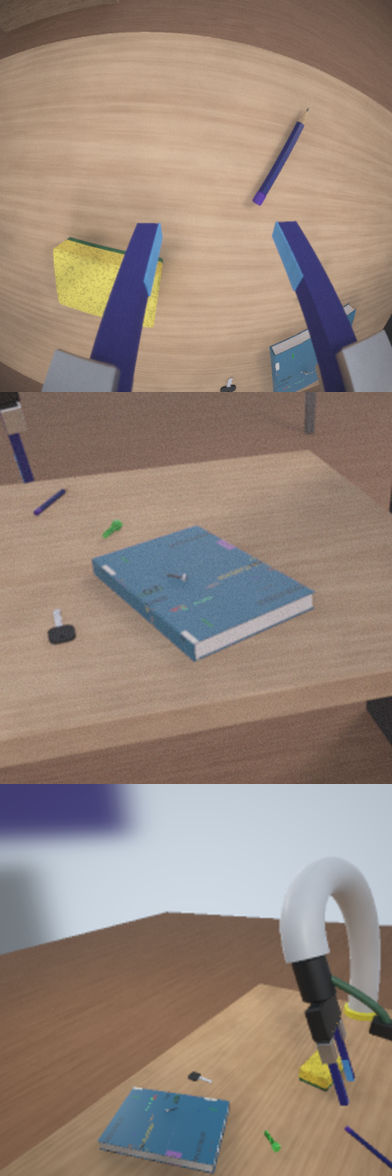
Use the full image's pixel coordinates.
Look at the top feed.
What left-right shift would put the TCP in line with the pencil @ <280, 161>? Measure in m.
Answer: Right by 0.055m
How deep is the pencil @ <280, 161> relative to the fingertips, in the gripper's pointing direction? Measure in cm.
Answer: Approx. 5.9cm
